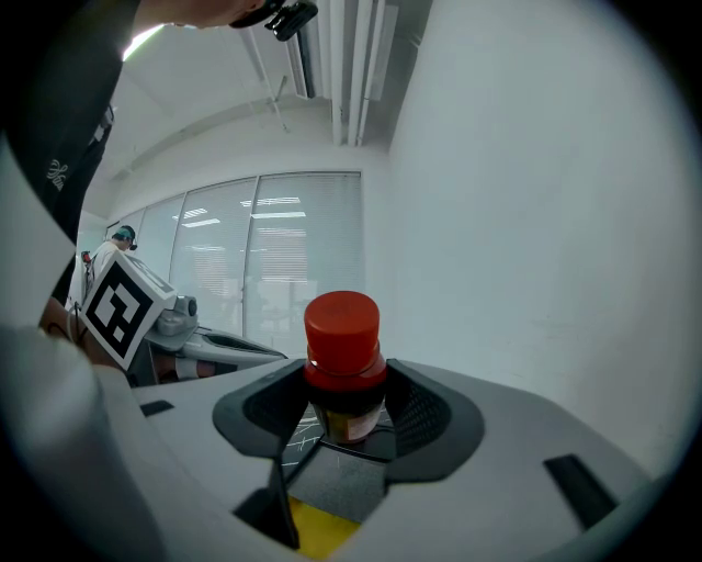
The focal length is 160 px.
Can you tell if the bottle located at (342, 362) is more than 0.56 ft away from the camera? No
What distance separates point (353, 245) from the camera? Use a full sentence. Point (353, 245) is at a depth of 4.7 ft.
How far is point (310, 168) from me, looking through this camera? Use a full sentence. The range from the camera to point (310, 168) is 4.8 ft.
Camera distance of point (269, 235)? Use a full sentence. The camera sees point (269, 235) at a depth of 4.6 ft.
Distance of point (323, 224) from the lens? Use a full sentence. The photo places point (323, 224) at a depth of 4.7 ft.
I want to know how far point (274, 283) is from the camera. Use a full sentence. Point (274, 283) has a depth from the camera of 4.5 ft.
What's the depth of point (241, 202) in this frame? Use a full sentence. Relative to the camera, point (241, 202) sits at a depth of 4.7 ft.
Are the camera and point (386, 258) less than 8 ft apart? Yes
